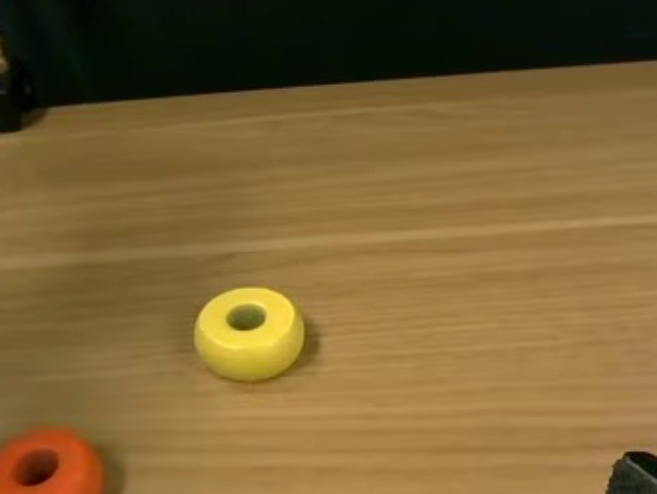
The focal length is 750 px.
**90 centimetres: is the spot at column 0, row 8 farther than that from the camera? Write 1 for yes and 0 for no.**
0

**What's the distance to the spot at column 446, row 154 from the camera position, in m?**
0.499 metres

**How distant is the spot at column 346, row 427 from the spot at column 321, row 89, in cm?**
35.7 centimetres

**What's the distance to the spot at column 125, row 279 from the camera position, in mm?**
394 millimetres

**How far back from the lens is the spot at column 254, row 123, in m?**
0.553 metres

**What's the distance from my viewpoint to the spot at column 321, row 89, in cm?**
60.1 centimetres

